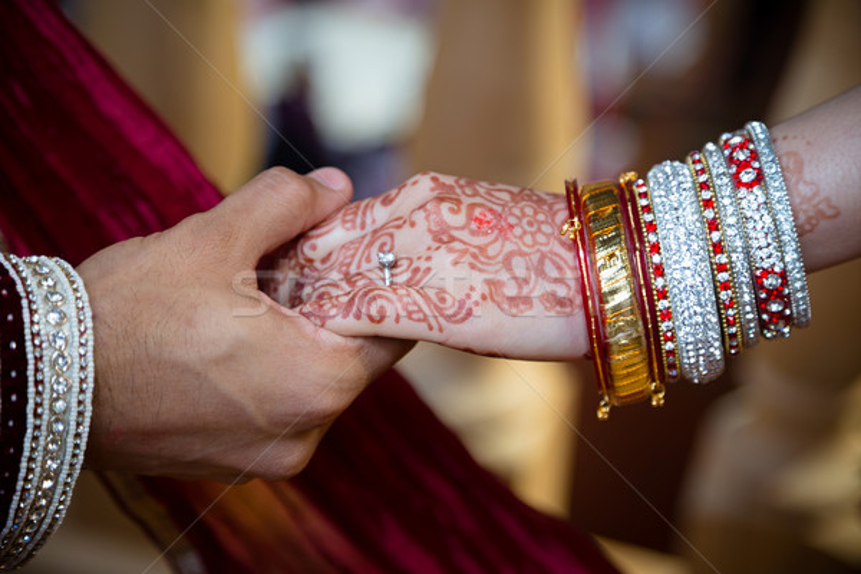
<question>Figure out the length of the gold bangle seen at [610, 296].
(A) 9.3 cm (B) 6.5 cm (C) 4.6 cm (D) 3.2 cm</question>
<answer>(B) 6.5 cm</answer>
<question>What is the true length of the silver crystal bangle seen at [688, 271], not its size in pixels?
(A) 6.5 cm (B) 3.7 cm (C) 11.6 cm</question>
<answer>(A) 6.5 cm</answer>
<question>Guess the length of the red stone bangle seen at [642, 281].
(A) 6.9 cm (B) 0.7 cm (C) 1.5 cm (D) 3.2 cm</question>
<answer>(A) 6.9 cm</answer>
